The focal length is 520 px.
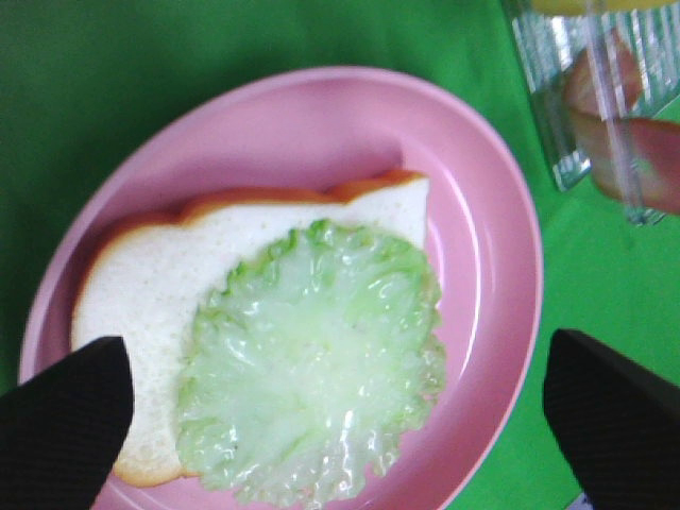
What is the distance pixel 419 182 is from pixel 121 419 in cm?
13.2

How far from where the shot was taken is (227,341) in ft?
0.595

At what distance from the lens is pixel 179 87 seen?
0.177m

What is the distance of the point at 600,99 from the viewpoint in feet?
0.693

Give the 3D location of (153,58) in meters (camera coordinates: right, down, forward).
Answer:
(-0.060, -0.056, 0.171)

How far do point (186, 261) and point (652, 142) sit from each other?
7.19 inches

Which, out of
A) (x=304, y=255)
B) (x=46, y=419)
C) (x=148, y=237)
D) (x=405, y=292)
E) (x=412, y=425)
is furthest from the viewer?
(x=412, y=425)

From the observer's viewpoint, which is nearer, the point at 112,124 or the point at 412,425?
the point at 112,124

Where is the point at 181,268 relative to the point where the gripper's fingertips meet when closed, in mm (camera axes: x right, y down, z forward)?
(-51, -20, 49)

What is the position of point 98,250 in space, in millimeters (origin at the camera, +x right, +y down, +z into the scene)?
(-72, 6, 159)

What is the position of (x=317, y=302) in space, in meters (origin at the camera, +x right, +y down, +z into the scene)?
(-0.008, 0.026, 0.193)

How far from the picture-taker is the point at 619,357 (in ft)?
0.337

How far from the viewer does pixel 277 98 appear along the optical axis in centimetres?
17.1

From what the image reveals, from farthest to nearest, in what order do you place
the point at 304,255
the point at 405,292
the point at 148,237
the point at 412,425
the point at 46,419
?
the point at 412,425 > the point at 405,292 > the point at 304,255 > the point at 148,237 > the point at 46,419

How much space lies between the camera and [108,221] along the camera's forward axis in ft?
0.523

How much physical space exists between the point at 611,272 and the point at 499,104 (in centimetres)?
13.9

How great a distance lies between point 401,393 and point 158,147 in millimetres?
141

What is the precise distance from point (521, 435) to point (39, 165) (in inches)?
11.19

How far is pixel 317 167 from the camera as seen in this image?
200mm

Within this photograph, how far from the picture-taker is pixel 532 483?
325 mm

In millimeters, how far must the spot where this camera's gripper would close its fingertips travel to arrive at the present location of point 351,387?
95

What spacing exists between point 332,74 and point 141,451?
14.1 centimetres

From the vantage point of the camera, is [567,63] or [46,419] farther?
[567,63]

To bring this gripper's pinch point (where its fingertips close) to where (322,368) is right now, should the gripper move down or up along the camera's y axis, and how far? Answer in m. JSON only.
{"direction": "down", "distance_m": 0.021}

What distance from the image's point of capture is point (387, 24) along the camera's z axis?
0.206 meters

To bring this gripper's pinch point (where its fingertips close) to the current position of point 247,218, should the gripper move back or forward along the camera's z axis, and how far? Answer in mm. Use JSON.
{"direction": "forward", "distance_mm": 56}

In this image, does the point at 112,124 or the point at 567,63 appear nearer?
the point at 112,124
